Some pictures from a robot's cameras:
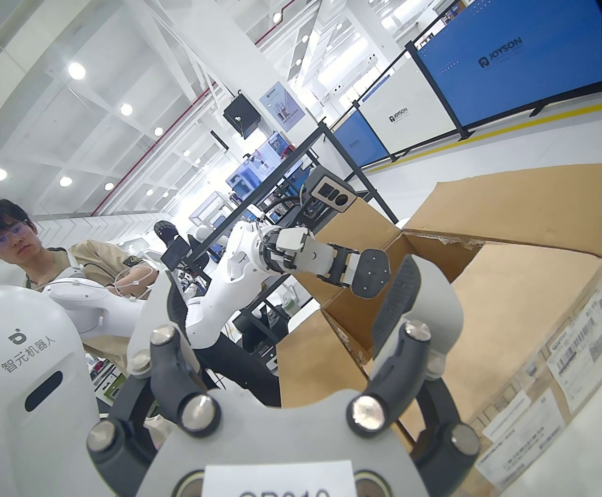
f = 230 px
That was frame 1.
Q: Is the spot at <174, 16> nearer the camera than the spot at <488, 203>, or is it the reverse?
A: The spot at <488, 203>
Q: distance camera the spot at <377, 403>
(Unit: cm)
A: 6.2 centimeters
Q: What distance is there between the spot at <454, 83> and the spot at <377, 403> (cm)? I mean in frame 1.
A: 302.7 centimeters
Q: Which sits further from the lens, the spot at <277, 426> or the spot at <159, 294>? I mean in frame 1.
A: The spot at <159, 294>
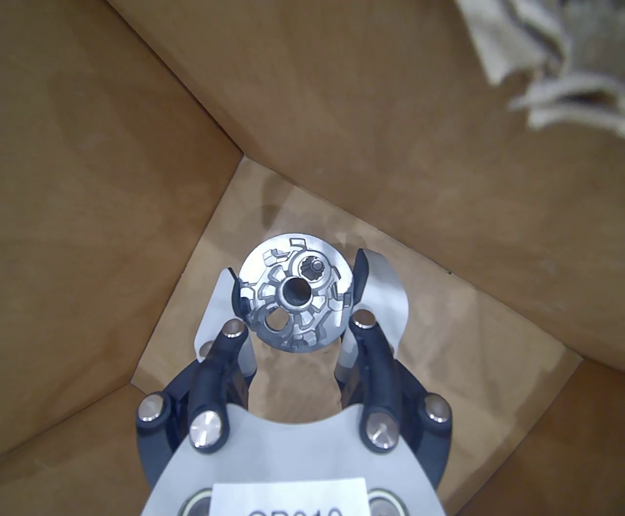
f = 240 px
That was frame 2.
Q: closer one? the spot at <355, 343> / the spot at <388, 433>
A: The spot at <388, 433>
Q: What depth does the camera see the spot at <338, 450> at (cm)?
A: 6.1 centimeters
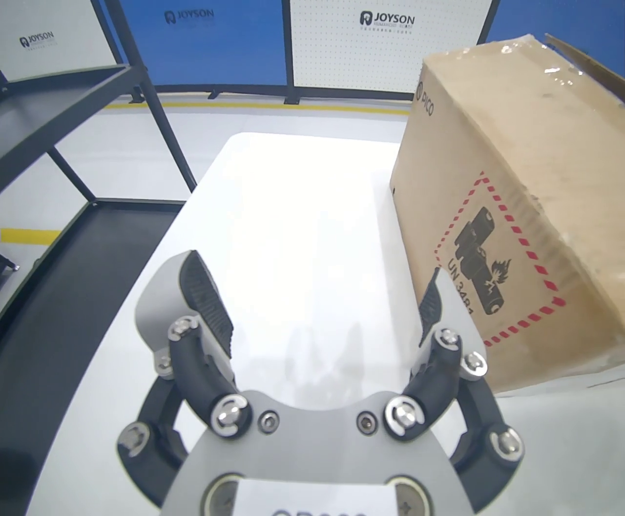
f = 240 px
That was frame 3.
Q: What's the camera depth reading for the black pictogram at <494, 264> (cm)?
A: 13.8 centimeters
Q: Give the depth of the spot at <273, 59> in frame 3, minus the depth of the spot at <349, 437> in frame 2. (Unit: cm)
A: 177.8 centimeters
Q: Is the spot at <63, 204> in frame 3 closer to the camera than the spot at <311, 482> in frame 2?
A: No
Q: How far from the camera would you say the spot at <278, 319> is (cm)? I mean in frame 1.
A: 134.4 centimeters
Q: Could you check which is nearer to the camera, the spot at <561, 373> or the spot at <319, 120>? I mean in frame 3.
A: The spot at <561, 373>
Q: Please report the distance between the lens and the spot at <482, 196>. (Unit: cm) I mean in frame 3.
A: 14.9 centimeters
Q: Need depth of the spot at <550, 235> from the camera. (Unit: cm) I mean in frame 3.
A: 10.0 centimeters
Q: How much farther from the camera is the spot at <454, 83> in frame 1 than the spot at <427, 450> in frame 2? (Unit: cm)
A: 198.3 centimeters
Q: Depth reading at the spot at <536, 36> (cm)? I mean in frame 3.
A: 158.6 centimeters
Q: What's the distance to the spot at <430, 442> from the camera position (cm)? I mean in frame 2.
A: 6.4 centimeters
